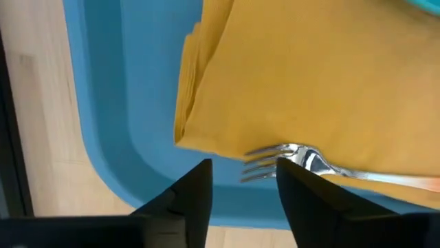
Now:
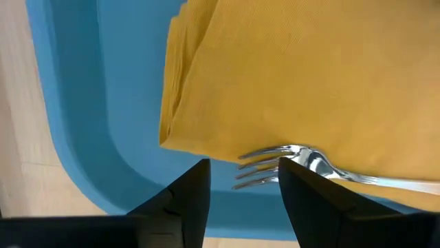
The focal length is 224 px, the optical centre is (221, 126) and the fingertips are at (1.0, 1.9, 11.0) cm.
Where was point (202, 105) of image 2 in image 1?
[212, 109]
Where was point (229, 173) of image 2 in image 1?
[235, 169]
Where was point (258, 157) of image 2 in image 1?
[260, 155]
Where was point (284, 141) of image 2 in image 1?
[284, 140]
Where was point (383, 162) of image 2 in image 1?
[374, 159]
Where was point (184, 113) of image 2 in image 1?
[196, 116]
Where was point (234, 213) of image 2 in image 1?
[238, 204]
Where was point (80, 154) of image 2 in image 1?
[106, 152]
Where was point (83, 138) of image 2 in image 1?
[109, 138]
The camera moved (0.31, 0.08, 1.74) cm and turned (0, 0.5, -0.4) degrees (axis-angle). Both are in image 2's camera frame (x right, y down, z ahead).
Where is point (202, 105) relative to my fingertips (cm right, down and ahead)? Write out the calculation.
Match in image 1: (212, 109)
Lens distortion: small
With the camera's turn undone = (212, 109) rotated by (0, -0.5, 0.4) degrees = (210, 109)
Disparity in x = 210 − 202 = 8 px, too small to triangulate
Depth ≈ 11.1 cm
Right of the camera = (x − centre x) × depth / focal length = (202 − 221) × 11.1 / 224 = -0.9 cm
Down from the camera = (y − centre y) × depth / focal length = (105 − 126) × 11.1 / 224 = -1.0 cm
From the fingertips = (right, down, depth) − fingertips = (-0.9, -1.0, 11.1) − (1.0, 1.9, 11.0) = (-1.9, -2.9, 0.1) cm
Between the fingers? no
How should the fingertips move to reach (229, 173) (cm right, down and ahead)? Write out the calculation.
Match in image 1: (235, 169)
Lens distortion: small
With the camera's turn undone = (235, 169) rotated by (0, -0.5, 0.4) degrees = (233, 169)
Disparity in x = 233 − 229 = 4 px, too small to triangulate
Depth ≈ 14.1 cm
Right of the camera = (x − centre x) × depth / focal length = (229 − 221) × 14.1 / 224 = 0.5 cm
Down from the camera = (y − centre y) × depth / focal length = (173 − 126) × 14.1 / 224 = 3.0 cm
From the fingertips = (right, down, depth) − fingertips = (0.5, 3.0, 14.1) − (1.0, 1.9, 11.0) = (-0.5, 1.1, 3.1) cm
Between the fingers? no
